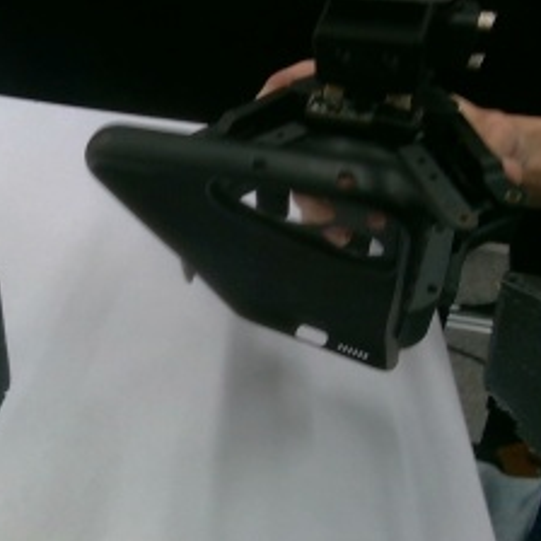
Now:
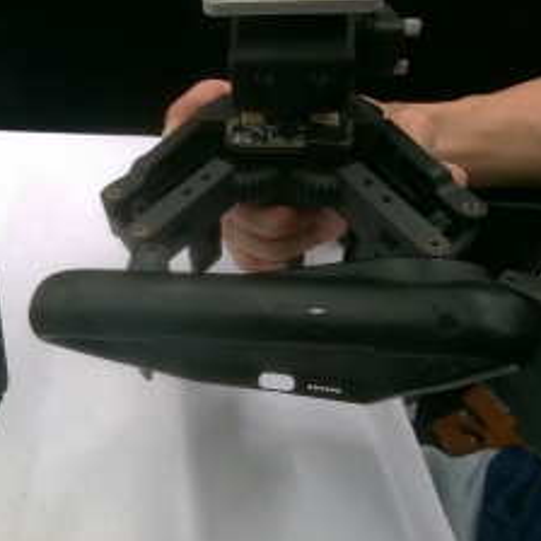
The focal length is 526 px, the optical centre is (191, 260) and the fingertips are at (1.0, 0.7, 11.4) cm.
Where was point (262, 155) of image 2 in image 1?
[333, 125]
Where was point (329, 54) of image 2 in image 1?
[402, 37]
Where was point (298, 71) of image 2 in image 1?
[374, 50]
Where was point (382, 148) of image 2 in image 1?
[449, 137]
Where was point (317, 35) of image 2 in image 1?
[395, 20]
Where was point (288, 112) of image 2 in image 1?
[366, 91]
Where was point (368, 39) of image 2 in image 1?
[444, 31]
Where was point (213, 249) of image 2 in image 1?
[282, 209]
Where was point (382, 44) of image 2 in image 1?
[459, 37]
